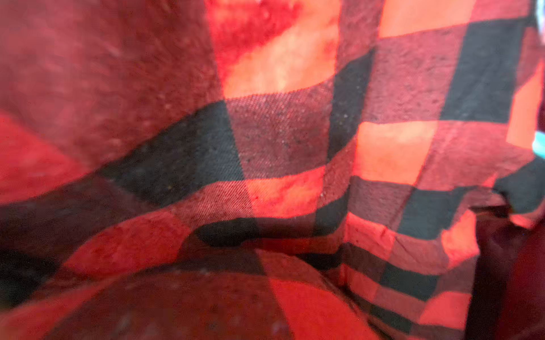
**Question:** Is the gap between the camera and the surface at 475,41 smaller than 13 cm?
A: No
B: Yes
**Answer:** B: Yes

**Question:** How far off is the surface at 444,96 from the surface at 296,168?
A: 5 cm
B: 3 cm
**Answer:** A: 5 cm

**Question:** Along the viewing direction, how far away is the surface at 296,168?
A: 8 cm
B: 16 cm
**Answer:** A: 8 cm

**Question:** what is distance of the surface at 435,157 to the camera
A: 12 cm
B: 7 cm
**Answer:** B: 7 cm

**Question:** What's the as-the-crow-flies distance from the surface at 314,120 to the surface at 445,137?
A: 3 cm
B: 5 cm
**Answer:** B: 5 cm

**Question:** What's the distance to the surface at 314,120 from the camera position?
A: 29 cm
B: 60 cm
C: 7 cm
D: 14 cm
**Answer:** C: 7 cm

